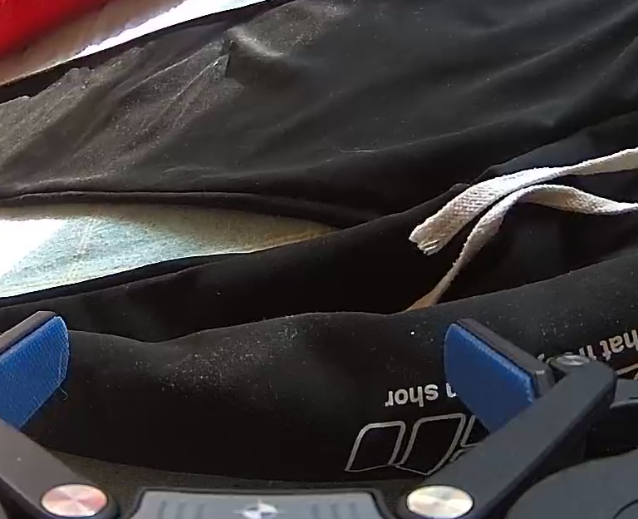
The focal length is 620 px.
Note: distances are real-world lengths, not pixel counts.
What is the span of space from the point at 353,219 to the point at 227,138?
0.451 ft

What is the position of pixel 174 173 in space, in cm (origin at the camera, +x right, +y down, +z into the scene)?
(-8.9, -5.2, 37.3)

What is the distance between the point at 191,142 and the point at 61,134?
17.3 centimetres

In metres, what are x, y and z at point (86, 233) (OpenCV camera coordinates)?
(-0.150, -0.015, 0.382)

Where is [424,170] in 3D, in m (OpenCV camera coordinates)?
(0.049, -0.040, 0.281)

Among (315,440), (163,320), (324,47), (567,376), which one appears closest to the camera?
(567,376)

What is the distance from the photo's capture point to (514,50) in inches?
12.86

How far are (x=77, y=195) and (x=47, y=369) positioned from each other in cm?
32.8

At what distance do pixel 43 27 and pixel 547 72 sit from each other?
645 millimetres

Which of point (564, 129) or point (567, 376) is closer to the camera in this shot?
point (567, 376)

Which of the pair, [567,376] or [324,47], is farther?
[324,47]

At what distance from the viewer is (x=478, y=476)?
6.7 centimetres

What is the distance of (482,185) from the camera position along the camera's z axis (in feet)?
0.816

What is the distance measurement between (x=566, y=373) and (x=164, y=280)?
9.15 inches

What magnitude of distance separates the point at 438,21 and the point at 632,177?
189mm

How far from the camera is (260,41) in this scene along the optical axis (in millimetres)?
458

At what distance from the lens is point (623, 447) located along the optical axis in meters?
0.085

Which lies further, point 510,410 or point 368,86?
point 368,86

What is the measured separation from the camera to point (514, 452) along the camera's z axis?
0.231 feet

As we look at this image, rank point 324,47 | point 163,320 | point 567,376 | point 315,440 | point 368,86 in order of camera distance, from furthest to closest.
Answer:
point 324,47 > point 368,86 > point 163,320 > point 315,440 > point 567,376

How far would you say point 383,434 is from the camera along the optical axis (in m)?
0.175

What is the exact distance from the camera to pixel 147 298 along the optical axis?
293mm

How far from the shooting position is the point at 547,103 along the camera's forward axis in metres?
0.287
